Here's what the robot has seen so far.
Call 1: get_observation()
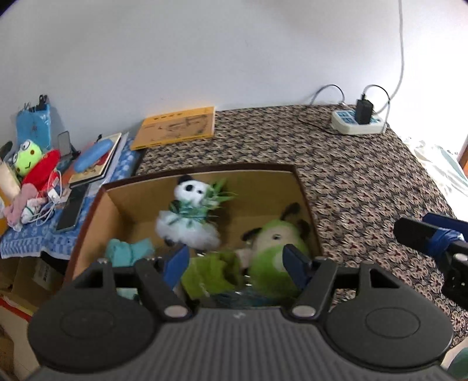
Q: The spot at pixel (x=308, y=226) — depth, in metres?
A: About 0.257 metres.
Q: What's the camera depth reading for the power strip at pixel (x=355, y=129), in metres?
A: About 0.543 metres.
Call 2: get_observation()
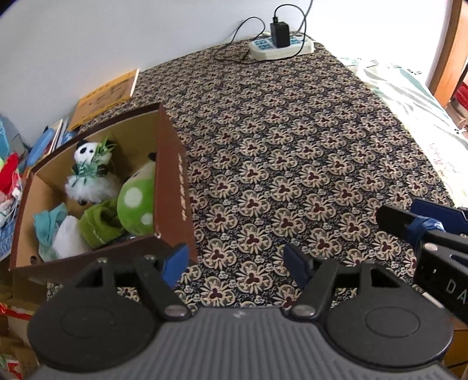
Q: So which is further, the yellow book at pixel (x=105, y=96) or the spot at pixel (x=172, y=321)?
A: The yellow book at pixel (x=105, y=96).
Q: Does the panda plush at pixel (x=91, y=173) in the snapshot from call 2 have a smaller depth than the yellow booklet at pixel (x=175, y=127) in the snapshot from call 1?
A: Yes.
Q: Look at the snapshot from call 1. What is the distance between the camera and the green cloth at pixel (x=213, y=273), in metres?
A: About 0.256 metres.
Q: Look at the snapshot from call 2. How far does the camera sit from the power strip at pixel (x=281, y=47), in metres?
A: About 0.467 metres.
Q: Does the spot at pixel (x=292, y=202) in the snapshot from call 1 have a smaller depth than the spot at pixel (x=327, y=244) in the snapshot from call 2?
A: No.
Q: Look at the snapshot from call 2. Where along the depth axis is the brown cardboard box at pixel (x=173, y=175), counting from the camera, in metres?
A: About 0.265 metres.
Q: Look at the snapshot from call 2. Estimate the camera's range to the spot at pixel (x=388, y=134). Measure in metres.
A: About 0.330 metres.
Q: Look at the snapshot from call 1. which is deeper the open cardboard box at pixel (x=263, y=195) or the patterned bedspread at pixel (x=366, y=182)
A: The patterned bedspread.
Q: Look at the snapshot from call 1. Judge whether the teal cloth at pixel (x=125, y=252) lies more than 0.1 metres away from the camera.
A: Yes.
